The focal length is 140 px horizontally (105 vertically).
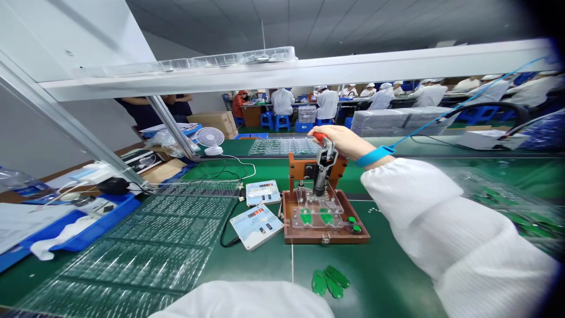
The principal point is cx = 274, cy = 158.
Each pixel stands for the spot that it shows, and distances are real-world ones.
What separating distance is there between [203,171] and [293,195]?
2.515ft

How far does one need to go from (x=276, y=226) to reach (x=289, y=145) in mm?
712

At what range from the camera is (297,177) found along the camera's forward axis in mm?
323

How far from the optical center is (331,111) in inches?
125.59

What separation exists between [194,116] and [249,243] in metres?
2.170

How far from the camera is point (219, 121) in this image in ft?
6.656

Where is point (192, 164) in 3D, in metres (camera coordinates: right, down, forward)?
(-0.527, 0.048, 0.890)

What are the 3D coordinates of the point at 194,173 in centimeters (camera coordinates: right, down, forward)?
(-52.6, 12.8, 91.3)

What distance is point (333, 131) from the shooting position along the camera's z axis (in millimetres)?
254

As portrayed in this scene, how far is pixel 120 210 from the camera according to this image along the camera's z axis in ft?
1.524

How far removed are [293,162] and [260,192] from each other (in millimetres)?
267

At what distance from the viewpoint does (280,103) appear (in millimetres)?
3349

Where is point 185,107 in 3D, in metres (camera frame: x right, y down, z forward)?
(-1.446, -1.119, 2.239)

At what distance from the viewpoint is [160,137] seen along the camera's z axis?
852 millimetres

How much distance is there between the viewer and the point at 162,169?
0.797 metres

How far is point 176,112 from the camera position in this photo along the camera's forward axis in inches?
84.54
